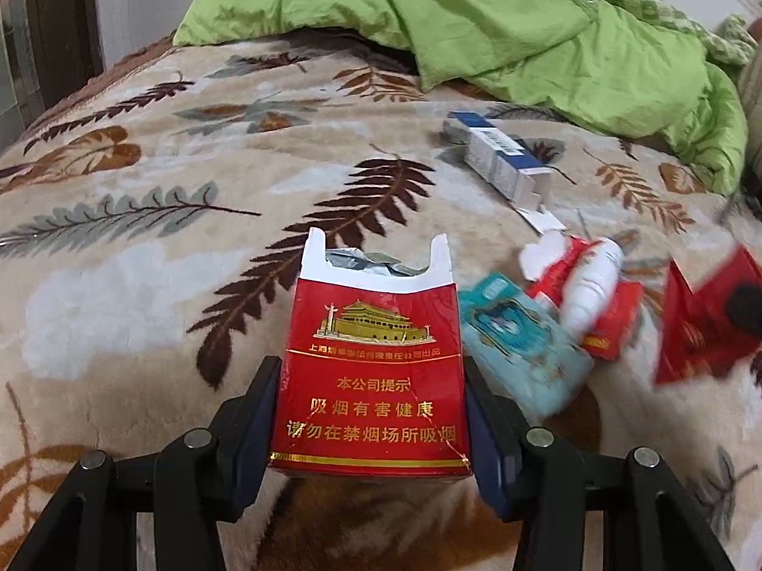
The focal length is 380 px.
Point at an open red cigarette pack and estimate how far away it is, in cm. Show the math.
Pixel: (371, 380)
Endpoints: (284, 351), (462, 355)
Size in pixels = sqrt((462 - 284)**2 + (355 - 351)**2) = 178 px
Actual size ~ 5.4 cm
Depth = focal length * actual size / size in pixels = 380 * 5.4 / 178 = 11.5 cm
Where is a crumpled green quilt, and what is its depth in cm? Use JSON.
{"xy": [463, 1], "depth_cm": 39.8}
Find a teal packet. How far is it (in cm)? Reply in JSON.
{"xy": [518, 349], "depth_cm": 15.9}
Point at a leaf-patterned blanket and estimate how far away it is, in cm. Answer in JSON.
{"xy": [126, 239], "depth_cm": 20.2}
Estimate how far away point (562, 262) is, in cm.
21.8
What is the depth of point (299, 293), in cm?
12.1
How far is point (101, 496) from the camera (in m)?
0.050
